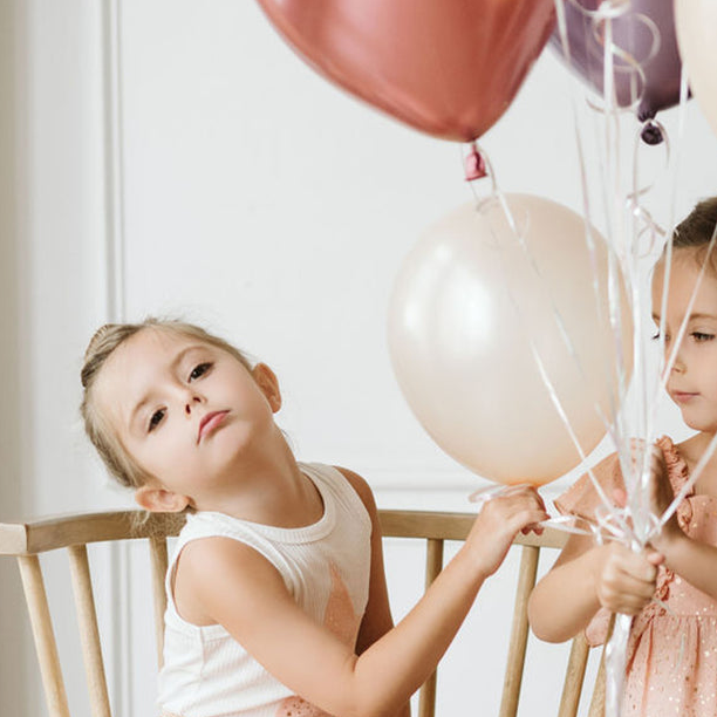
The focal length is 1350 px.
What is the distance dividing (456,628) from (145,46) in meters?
1.20

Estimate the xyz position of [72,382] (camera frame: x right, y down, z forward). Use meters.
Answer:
(-0.41, 0.04, 1.95)

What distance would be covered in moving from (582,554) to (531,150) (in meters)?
0.94

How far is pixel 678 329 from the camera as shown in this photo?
3.74 feet

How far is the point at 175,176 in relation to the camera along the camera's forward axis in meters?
1.96

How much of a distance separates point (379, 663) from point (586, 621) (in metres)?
0.19

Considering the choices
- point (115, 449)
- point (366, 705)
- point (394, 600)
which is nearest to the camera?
point (366, 705)

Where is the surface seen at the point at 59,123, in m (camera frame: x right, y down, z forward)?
(-0.42, -0.33, 1.96)

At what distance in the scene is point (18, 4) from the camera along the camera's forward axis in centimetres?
197

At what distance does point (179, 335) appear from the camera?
1243 mm

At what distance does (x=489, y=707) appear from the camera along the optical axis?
1.90m

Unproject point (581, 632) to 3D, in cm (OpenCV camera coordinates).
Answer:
(20, 24, 116)

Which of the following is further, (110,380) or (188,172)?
(188,172)

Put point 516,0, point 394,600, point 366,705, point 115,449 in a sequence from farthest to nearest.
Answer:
point 394,600 > point 115,449 > point 366,705 > point 516,0

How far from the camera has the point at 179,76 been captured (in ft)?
6.43

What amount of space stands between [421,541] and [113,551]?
17.5 inches

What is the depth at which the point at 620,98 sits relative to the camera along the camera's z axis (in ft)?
3.24

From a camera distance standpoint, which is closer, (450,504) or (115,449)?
(115,449)

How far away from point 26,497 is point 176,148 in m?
0.54

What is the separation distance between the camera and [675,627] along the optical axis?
3.76ft

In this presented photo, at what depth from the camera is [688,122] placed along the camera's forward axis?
187cm

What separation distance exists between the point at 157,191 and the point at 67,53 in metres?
0.23

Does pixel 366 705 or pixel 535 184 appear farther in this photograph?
pixel 535 184
